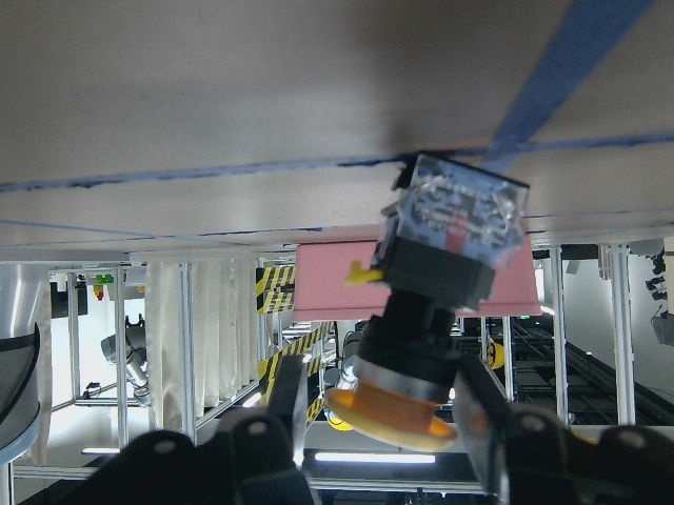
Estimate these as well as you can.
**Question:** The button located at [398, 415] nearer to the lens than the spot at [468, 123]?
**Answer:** no

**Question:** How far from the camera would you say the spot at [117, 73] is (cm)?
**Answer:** 7.4 cm

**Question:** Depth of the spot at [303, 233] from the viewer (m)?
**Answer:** 0.437 m

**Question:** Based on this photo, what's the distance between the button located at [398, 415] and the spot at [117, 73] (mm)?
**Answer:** 107 mm

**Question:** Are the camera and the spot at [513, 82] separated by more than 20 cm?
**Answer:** no

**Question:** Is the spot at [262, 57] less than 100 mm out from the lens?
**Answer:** yes

